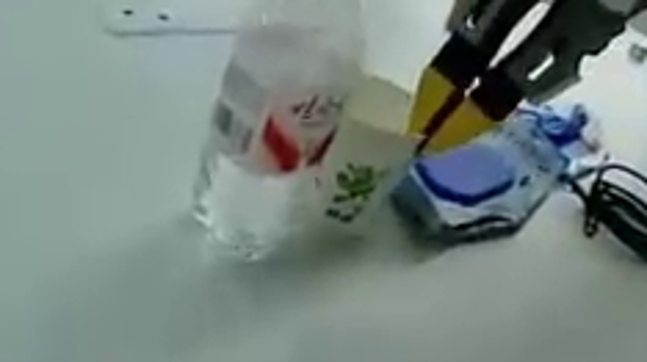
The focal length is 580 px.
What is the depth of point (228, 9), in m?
0.574
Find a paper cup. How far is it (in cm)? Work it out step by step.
Position in the image: (371, 150)
Endpoints: (338, 228), (398, 86)
Span in pixels = √((398 - 338)² + (228 - 86)²) = 154 px
True span ≈ 9.0 cm
Depth = focal length × true span / span in pixels = 580 × 9.0 / 154 = 33.9 cm
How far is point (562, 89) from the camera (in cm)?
29.5
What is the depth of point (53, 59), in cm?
36.9
